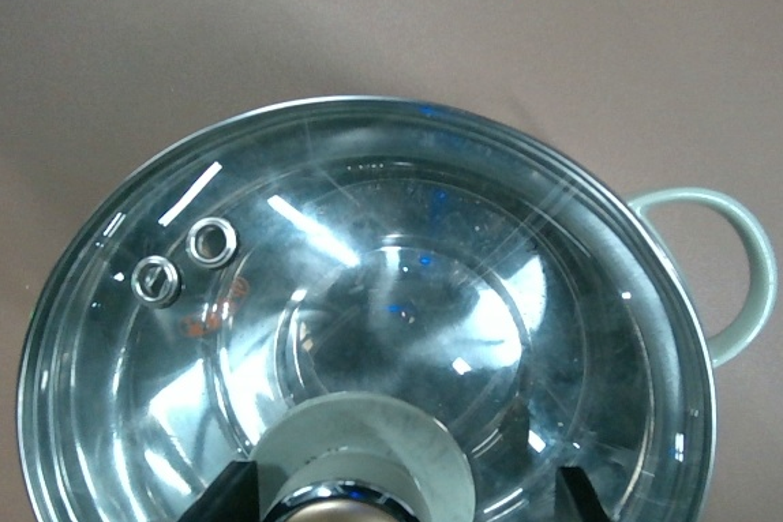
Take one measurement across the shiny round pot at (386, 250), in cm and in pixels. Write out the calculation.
Actual size ≈ 21.8 cm
Edge pixels: (38, 303), (714, 403)
Size in the image = sqrt((714 - 38)^2 + (403 - 303)^2) = 683 px
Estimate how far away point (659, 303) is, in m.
0.170
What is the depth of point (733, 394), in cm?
32.3
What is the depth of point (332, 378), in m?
0.238
